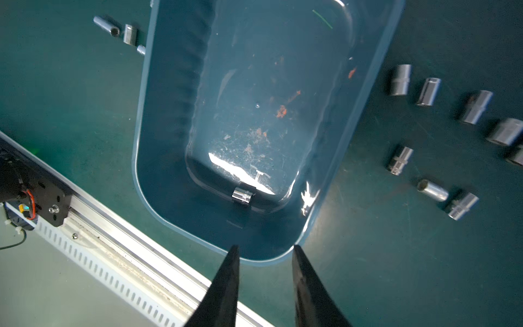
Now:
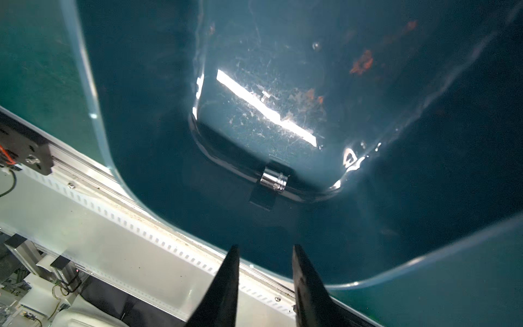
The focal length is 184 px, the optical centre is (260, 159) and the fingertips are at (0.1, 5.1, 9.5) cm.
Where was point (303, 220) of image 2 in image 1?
[264, 226]
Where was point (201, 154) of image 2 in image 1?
[191, 181]
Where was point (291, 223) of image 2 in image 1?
[255, 229]
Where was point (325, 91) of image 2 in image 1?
[266, 129]
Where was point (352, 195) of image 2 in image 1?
[297, 197]
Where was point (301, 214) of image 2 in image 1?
[262, 222]
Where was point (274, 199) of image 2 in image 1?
[243, 211]
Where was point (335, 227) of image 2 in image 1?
[286, 224]
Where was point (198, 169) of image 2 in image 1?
[188, 189]
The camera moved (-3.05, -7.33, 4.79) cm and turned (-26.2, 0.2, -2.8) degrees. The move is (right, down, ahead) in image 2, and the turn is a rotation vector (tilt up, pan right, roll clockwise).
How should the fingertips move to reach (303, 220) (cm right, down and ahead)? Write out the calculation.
Match in image 1: (264, 226)
Lens distortion: small
Corrected for the turn = (264, 226) rotated by (26.2, -0.2, 2.8) degrees = (262, 139)
Parallax in y = 139 - 220 = -81 px
Pixels from centre = 139 - 159 = -20 px
Depth = (focal length · move down - pixels from centre · move ahead) / parallax = (184 · (-7.33) - (-20) · 4.79) / (-81) = (-1348.72 - (-95.8)) / (-81) = -1252.92 / (-81) = 15.5 cm
Right of the camera ≈ 3.7 cm
Down from the camera ≈ 4.8 cm
From the fingertips = (right, down, depth) - fingertips = (3.7, 4.8, 15.5) - (0.1, 5.1, 9.5) = (3.6, -0.3, 6.0) cm
Between the fingers? no
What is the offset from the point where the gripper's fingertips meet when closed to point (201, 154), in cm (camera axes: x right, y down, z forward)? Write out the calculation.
Match in image 1: (191, 181)
Lens distortion: small
Corrected for the turn = (191, 181) rotated by (26.2, -0.2, 2.8) degrees = (187, 91)
Parallax in y = 91 - 154 = -63 px
Pixels from centre = 91 - 159 = -68 px
Depth = (focal length · move down - pixels from centre · move ahead) / parallax = (184 · (-7.33) - (-68) · 4.79) / (-63) = (-1348.72 - (-325.72)) / (-63) = -1023 / (-63) = 16.2 cm
Right of the camera = (x - centre x) · depth / focal length = (201 - 260) · 16.2 / 184 = -5.2 cm
Down from the camera = (y - centre y) · depth / focal length = (154 - 159) · 16.2 / 184 = -0.4 cm
From the fingertips = (right, down, depth) - fingertips = (-5.2, -0.4, 16.2) - (0.1, 5.1, 9.5) = (-5.3, -5.5, 6.7) cm
Between the fingers? no
